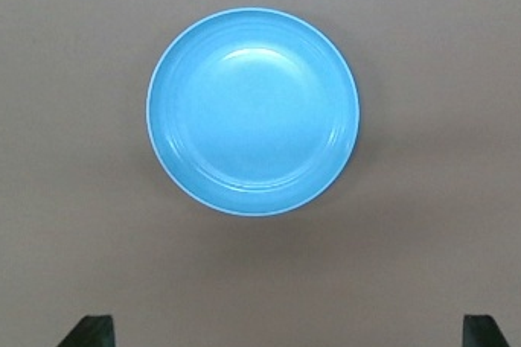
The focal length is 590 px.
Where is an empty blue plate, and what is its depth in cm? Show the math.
Pixel: (253, 113)
Edges: (147, 111), (360, 111)
Size in the image = 360 - 147 = 213 px
Actual size ≈ 19.9 cm
Depth = focal length * actual size / size in the image = 590 * 19.9 / 213 = 55.1 cm
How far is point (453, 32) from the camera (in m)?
0.573
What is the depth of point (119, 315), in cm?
60.1
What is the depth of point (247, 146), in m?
0.574
